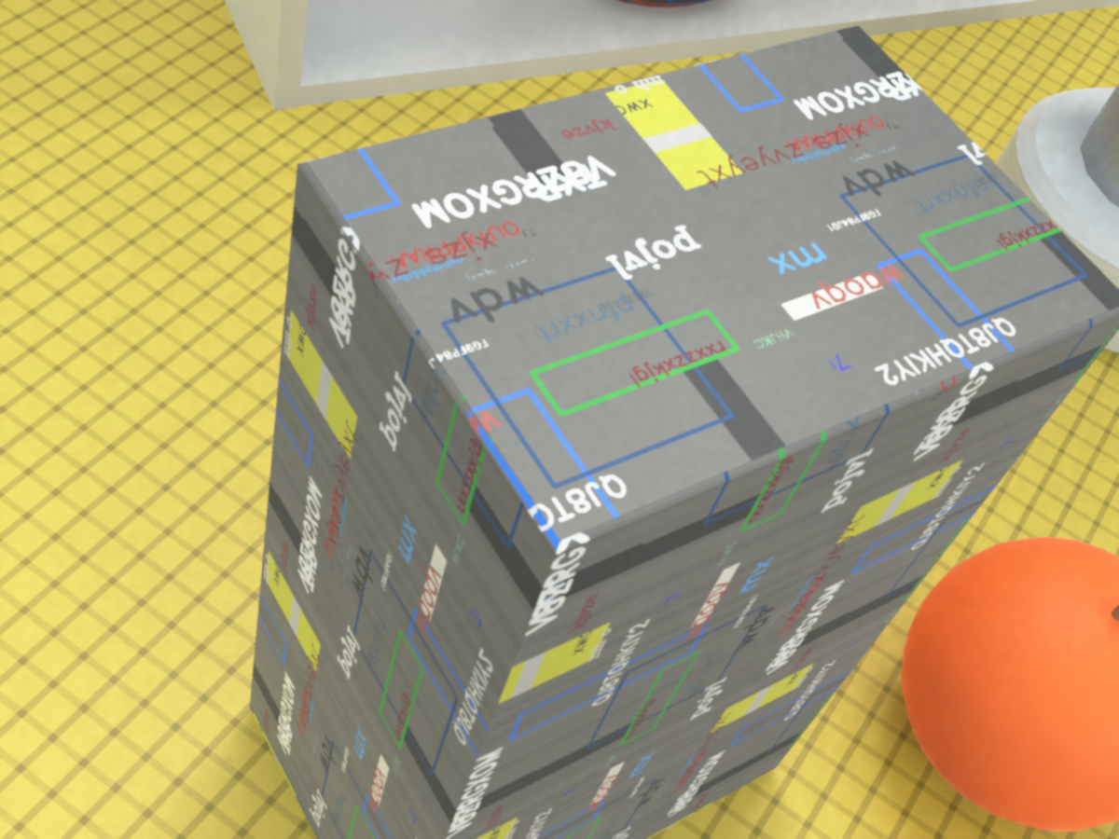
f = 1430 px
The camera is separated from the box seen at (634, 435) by 16 cm.
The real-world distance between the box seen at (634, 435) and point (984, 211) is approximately 7 cm.
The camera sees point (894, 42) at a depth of 49 cm.
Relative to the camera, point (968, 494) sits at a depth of 22 cm.
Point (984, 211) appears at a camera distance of 20 cm.
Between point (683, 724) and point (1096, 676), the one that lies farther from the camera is point (1096, 676).
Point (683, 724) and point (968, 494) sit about 6 cm from each other.
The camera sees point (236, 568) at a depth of 31 cm.
